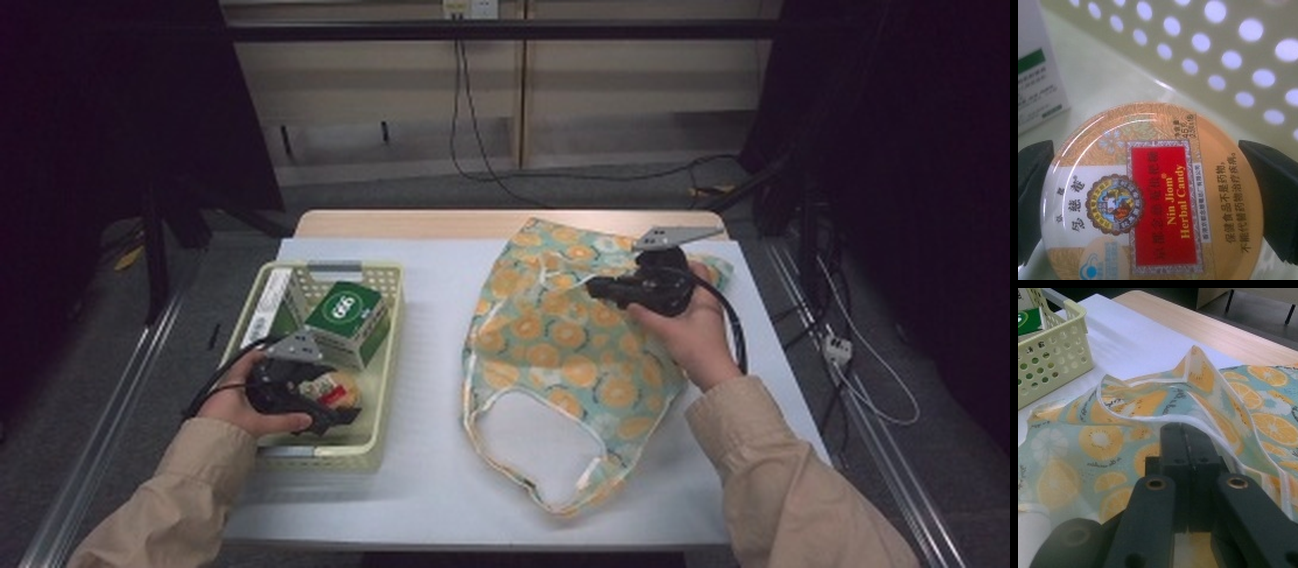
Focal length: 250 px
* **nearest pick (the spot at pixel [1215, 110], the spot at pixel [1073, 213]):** The spot at pixel [1073, 213]
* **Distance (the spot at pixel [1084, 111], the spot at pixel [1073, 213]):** 7.5 cm
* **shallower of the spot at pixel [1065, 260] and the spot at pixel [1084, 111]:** The spot at pixel [1065, 260]
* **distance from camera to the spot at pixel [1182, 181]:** 7.6 cm
